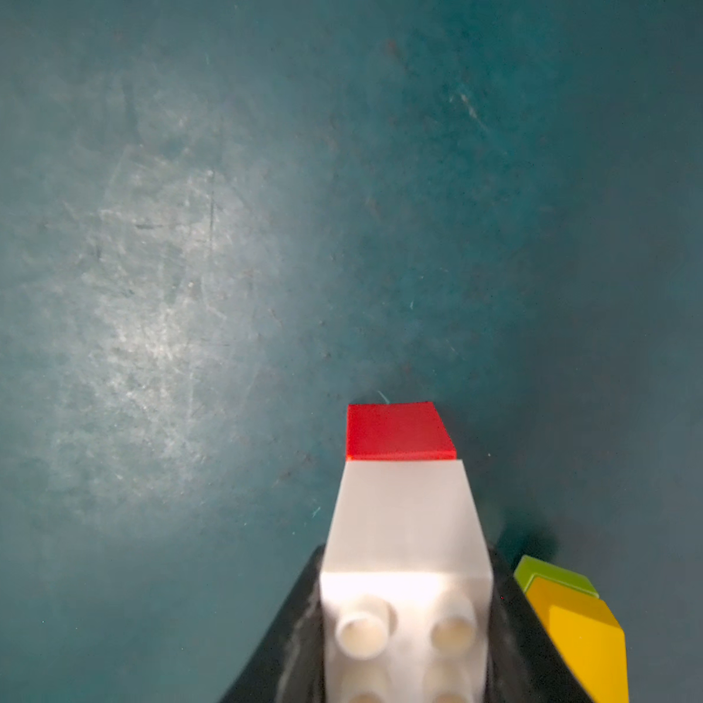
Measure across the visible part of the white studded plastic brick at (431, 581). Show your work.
Real span ≈ 3.2 cm
Edge pixels: (319, 581), (492, 581)
Apparent span = 492 − 319 = 173 px
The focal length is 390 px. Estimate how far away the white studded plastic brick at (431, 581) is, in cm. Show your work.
Depth = focal length × real span / apparent span = 390 × 3.2 / 173 = 7.2 cm
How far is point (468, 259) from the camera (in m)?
0.145
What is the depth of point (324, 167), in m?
0.133
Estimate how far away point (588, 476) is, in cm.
17.1
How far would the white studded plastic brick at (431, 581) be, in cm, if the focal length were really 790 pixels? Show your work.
Depth = focal length × real span / apparent span = 790 × 3.2 / 173 = 14.6 cm
